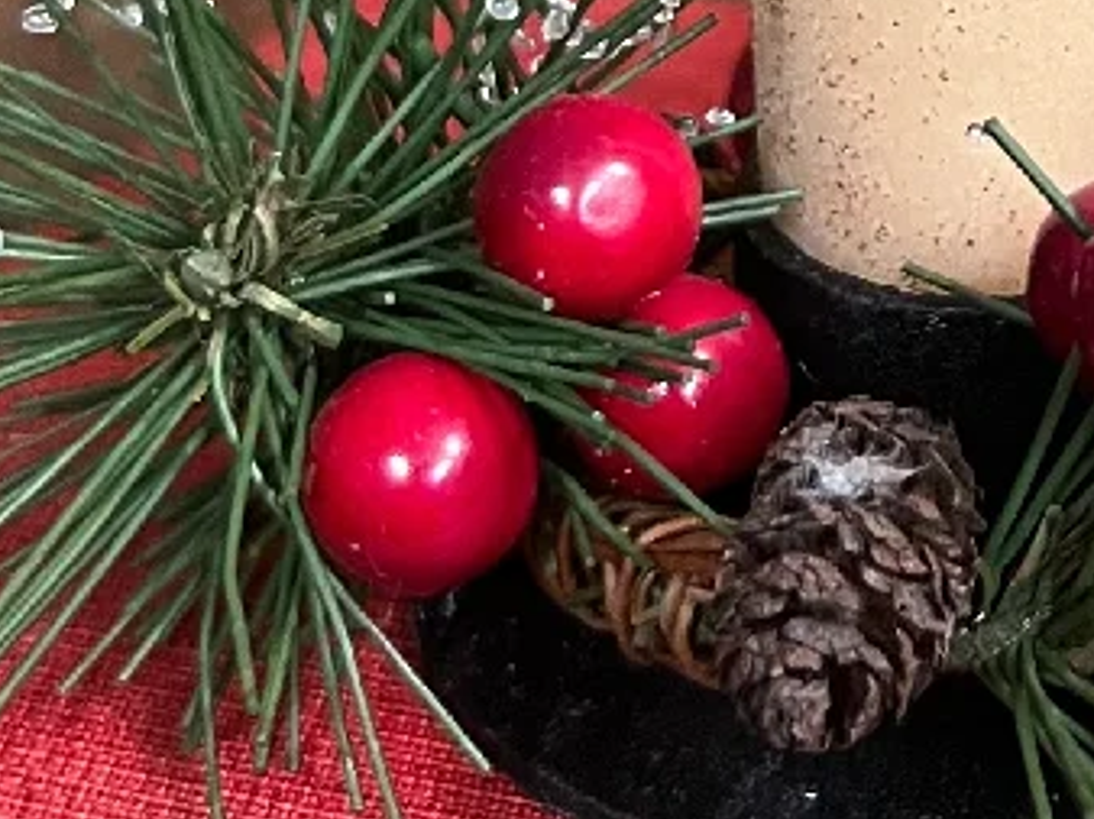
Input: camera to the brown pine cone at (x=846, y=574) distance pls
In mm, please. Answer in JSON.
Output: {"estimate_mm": 178}
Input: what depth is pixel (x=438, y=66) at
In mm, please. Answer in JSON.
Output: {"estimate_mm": 197}
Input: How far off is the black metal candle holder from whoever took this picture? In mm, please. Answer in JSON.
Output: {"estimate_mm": 191}
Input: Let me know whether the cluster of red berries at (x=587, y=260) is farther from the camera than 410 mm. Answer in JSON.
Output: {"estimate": false}
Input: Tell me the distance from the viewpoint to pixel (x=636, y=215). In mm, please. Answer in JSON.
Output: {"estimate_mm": 185}
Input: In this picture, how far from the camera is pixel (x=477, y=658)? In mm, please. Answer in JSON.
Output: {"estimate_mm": 200}
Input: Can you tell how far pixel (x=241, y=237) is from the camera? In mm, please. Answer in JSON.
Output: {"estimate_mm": 188}
